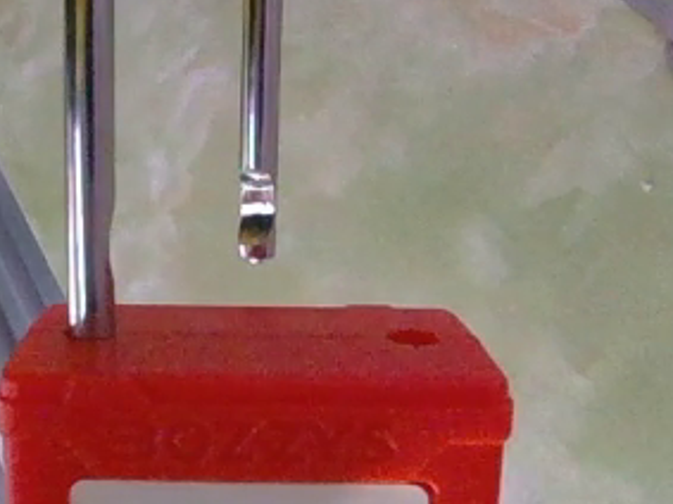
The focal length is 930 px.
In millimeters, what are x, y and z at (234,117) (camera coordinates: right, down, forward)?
(-31, -40, 274)

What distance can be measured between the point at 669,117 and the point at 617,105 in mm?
12

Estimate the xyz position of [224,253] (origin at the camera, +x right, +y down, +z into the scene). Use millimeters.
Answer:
(-32, 0, 264)

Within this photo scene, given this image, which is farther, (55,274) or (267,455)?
(55,274)

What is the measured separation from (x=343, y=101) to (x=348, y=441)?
196mm

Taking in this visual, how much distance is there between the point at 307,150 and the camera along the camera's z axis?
26.0 centimetres

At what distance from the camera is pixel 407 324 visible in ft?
0.270

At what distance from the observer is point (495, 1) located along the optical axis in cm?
24.3

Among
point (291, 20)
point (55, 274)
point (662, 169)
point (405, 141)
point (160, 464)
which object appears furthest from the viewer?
point (55, 274)

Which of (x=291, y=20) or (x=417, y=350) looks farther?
(x=291, y=20)

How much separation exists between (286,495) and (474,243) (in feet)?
0.543

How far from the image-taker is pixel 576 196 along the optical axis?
0.723ft

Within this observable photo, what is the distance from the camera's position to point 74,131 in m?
0.072

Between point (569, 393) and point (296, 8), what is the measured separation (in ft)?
0.446

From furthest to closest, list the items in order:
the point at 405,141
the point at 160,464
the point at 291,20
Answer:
the point at 291,20, the point at 405,141, the point at 160,464

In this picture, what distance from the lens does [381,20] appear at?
0.845ft

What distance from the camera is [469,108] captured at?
23.9 centimetres

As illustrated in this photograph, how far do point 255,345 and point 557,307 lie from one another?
152mm

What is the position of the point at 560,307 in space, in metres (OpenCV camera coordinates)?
(0.050, 0.013, 0.216)

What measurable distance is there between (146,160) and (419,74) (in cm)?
9.2

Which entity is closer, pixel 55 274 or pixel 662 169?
pixel 662 169

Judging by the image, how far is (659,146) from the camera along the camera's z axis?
0.215 meters

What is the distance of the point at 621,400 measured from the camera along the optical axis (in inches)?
8.09
